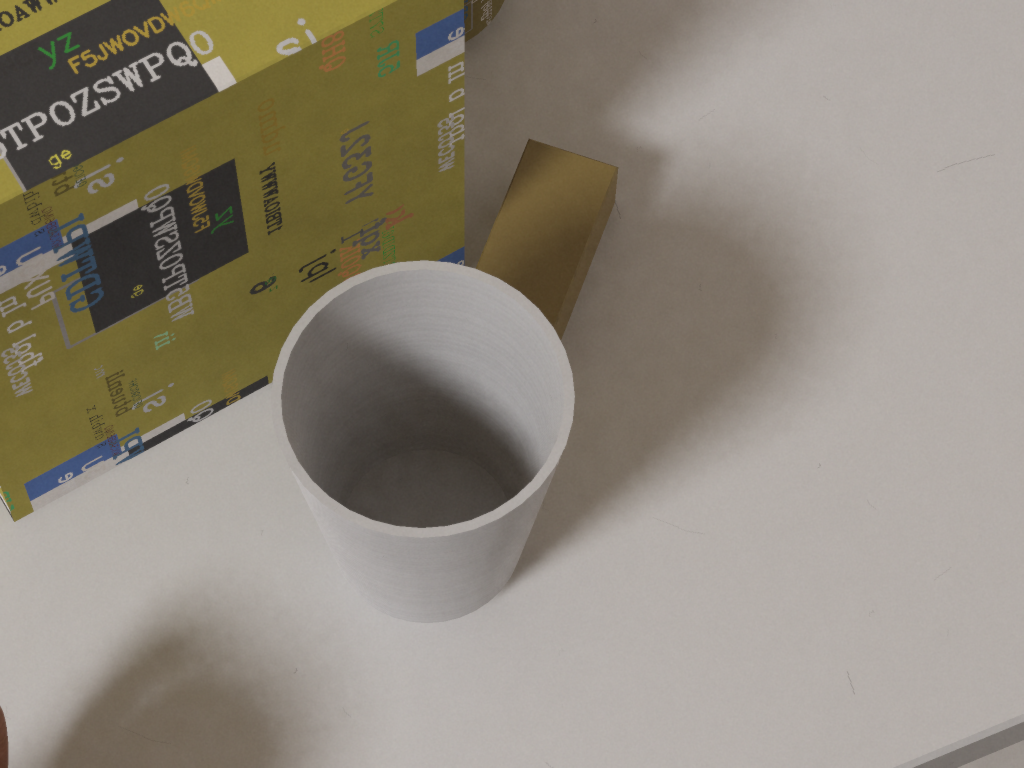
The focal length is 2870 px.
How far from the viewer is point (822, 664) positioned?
928mm

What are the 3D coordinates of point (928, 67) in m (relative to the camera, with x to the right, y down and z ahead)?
(0.148, -0.112, 1.021)

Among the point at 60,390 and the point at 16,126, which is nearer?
the point at 16,126

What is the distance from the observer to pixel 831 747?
0.92 metres

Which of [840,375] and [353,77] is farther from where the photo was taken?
[840,375]

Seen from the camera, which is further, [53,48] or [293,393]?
[293,393]

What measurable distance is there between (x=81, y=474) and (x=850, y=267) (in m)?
0.27

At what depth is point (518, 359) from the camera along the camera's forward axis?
0.88m

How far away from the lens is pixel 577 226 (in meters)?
0.96

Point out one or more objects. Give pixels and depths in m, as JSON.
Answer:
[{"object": "cup", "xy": [423, 431], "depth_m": 0.943}]

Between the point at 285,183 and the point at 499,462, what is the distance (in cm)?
13.5

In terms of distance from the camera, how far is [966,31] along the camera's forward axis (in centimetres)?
102.7

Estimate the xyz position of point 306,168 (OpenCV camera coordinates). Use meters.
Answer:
(-0.061, -0.064, 0.853)

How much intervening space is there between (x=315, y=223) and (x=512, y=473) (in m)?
0.11

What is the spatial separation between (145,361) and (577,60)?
0.21 meters

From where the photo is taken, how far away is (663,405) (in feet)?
3.17

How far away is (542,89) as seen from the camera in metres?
1.01

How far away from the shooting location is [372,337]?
2.910ft
